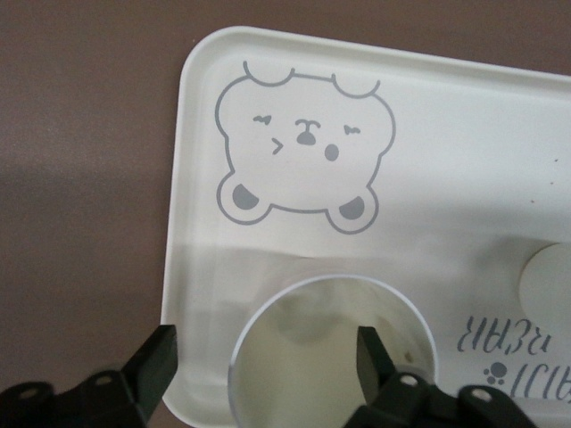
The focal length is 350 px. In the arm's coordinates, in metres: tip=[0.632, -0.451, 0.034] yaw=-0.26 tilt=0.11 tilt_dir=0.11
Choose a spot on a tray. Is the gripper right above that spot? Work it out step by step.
Tray: at (411, 171)
Where the gripper would land: (265, 337)
Offset right in the picture ≈ 0.089 m
Offset up in the picture ≈ 0.086 m
Picture right, in the arm's axes = (cos(yaw), sin(yaw)) = (cos(-0.26), sin(-0.26)) = (0.966, -0.257)
Picture up, in the arm's axes = (-sin(yaw), cos(yaw)) = (0.257, 0.966)
Move = offset right * picture right + offset up * picture up = 0.089 * (0.966, -0.257) + 0.086 * (0.257, 0.966) = (0.108, 0.060) m
New position = tip + move = (0.632, -0.451) + (0.108, 0.060) = (0.740, -0.391) m
Distance to move = sqrt(0.108^2 + 0.060^2) = 0.124 m
Lined up (within 0.02 m)? 0.124 >= 0.02, so no
